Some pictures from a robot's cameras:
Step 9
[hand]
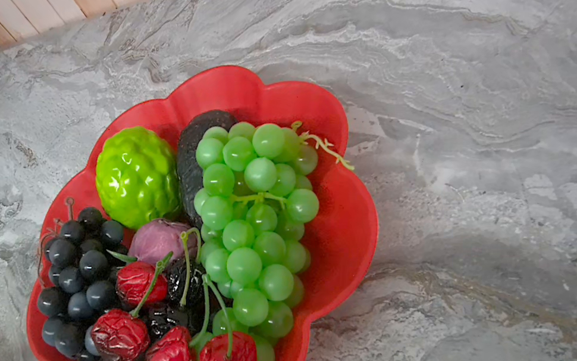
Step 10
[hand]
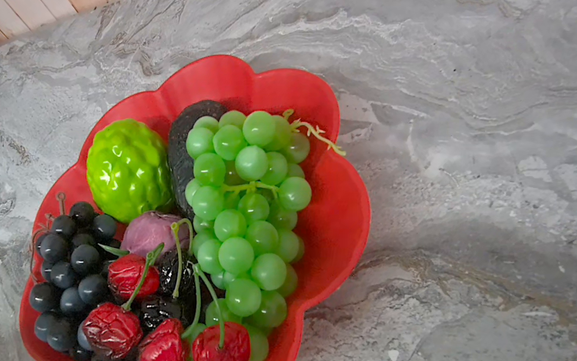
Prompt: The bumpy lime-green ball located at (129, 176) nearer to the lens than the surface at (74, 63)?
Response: Yes

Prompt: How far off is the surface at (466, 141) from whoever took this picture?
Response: 10.9 inches

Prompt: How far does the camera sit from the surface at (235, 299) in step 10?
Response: 7.7 inches

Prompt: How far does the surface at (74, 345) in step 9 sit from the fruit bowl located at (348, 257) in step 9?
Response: 6.5 inches

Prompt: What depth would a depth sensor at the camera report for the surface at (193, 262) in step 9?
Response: 9.2 inches

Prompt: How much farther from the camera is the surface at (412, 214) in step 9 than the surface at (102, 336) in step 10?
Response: 3.1 inches

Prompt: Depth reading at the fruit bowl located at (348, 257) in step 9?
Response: 8.8 inches

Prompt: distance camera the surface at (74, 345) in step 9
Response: 8.2 inches

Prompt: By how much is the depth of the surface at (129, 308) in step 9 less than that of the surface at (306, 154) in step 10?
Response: 1.4 inches

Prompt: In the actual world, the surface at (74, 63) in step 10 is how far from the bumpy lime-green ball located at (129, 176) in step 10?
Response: 12.5 inches

